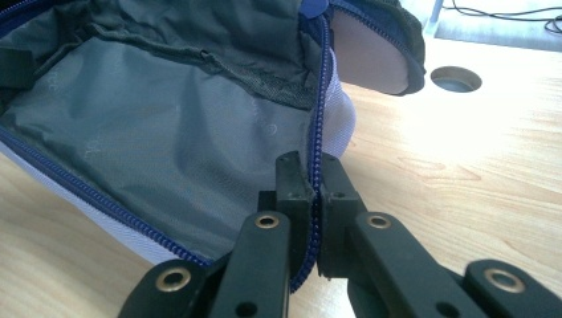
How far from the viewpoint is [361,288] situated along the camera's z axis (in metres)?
0.068

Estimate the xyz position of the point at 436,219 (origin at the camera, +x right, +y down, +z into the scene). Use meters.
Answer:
(0.111, 0.043, 0.204)

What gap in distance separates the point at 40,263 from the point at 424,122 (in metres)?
0.334

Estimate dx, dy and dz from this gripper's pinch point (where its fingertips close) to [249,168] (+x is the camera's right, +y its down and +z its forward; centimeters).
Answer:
(-2.1, -0.2, 0.3)

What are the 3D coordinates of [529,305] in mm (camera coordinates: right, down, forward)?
(41, 24, 47)

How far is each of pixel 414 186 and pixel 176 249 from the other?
19.0cm

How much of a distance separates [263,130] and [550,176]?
23.2 cm

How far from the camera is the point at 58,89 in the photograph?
183mm

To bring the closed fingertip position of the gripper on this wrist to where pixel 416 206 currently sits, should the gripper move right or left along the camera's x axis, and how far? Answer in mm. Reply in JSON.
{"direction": "right", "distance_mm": 92}

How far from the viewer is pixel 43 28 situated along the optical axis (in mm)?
182

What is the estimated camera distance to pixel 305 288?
7.16 inches

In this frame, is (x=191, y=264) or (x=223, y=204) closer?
(x=191, y=264)

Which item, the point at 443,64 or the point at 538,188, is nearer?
the point at 538,188

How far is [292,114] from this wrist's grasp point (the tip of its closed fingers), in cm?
2.9

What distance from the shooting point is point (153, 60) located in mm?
177

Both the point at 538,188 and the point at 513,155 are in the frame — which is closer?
the point at 538,188

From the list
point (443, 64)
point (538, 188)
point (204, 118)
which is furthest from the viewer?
point (443, 64)

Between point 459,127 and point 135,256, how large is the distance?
0.944 feet

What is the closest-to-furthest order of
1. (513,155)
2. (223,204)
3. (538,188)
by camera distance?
(223,204) < (538,188) < (513,155)

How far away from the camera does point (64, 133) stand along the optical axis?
163mm

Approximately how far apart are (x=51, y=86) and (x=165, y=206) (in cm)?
13.8

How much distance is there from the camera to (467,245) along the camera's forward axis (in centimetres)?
18.9

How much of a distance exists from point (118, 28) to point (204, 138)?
12.4cm

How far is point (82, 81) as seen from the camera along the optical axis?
184 mm

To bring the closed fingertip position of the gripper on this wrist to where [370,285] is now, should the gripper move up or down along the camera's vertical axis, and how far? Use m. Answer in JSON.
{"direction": "down", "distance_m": 0.021}

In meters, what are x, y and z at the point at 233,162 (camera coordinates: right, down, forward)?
(-0.019, 0.002, 0.121)

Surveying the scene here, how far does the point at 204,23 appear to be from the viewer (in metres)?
0.161
